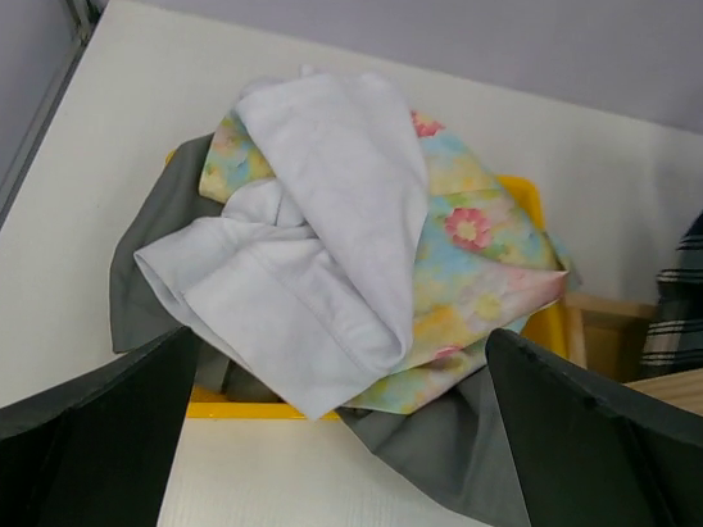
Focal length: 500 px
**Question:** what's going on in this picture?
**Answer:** a gripper is over a pile of white, flowery and grey cloths heaped on a yellow tray on a pale surface.

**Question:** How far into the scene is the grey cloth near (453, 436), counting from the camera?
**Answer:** roughly 0.38 metres

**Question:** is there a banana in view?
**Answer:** no, there isn't one

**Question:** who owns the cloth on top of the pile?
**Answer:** can't tell from the photo

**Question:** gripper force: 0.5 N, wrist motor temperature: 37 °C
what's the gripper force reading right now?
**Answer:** the gripper force is 0.5 N.

